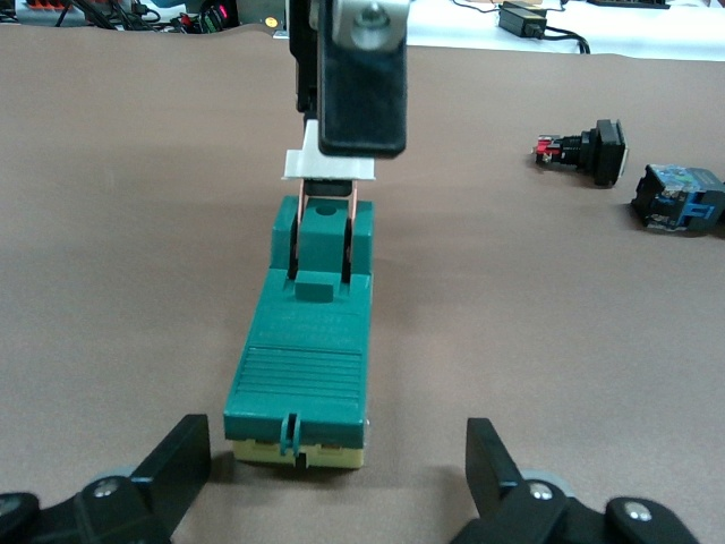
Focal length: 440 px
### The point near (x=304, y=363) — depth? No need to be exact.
Around 0.15 m

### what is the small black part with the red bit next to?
it's next to a small blue and black block.

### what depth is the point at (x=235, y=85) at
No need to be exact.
Around 0.46 m

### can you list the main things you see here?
a teal plastic part, black gripper fingers, a metal and black tool, two small dark parts, some cables

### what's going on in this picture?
a teal plastic part with a cream base sits upright on a brownish-grey surface under a robot tool, with black gripper fingers at the bottom and two small parts off to the right.

